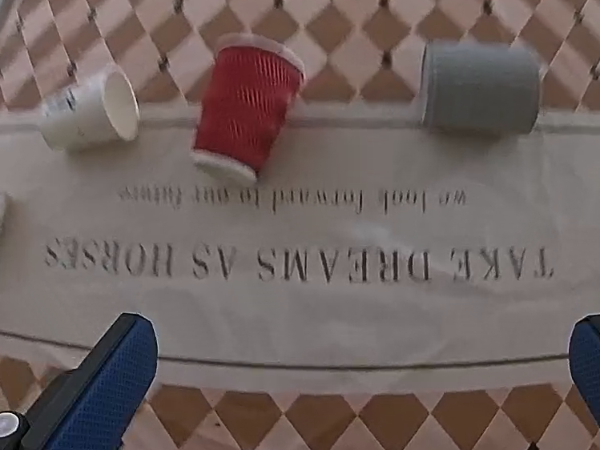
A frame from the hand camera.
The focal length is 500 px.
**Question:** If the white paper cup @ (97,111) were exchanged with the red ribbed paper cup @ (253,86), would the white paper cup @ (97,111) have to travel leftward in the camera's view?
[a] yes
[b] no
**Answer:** b

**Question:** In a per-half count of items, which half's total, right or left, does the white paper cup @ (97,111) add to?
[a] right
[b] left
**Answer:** b

